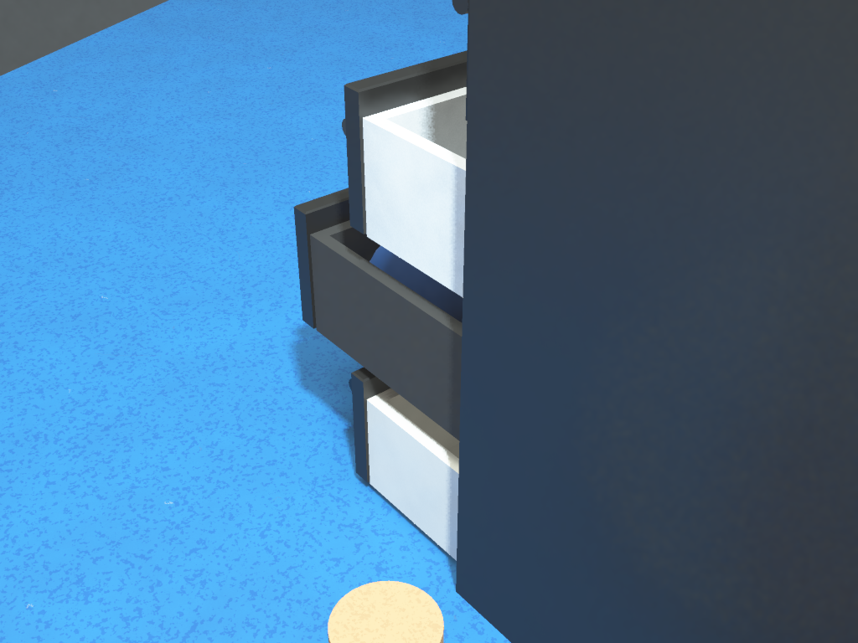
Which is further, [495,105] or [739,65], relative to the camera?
[495,105]

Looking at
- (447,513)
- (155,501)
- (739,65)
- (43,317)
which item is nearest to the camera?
(739,65)

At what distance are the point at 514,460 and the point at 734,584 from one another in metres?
0.123

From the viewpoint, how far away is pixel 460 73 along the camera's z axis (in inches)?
21.02

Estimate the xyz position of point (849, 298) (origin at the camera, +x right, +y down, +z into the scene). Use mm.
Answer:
(126, -7, 312)

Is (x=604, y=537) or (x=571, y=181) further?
(x=604, y=537)

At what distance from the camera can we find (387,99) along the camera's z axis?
0.511m

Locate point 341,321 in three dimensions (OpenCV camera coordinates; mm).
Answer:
(-50, 0, 597)

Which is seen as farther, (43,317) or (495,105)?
(43,317)

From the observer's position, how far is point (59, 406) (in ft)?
2.352

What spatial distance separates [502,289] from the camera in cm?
44.6

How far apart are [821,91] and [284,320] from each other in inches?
22.16

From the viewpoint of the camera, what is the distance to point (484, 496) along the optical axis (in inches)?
20.40

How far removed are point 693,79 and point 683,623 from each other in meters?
0.226

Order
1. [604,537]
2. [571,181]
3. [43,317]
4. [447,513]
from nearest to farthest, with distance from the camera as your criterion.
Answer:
[571,181], [604,537], [447,513], [43,317]

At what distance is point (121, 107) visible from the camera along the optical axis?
1169 millimetres

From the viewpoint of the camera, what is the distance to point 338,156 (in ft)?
3.482

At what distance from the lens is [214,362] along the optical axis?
760 mm

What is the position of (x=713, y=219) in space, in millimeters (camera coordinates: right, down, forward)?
(94, -33, 342)

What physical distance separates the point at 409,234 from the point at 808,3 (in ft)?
0.830

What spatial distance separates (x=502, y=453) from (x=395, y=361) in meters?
0.098

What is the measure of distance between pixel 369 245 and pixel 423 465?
0.438ft

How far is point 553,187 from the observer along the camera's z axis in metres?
0.398
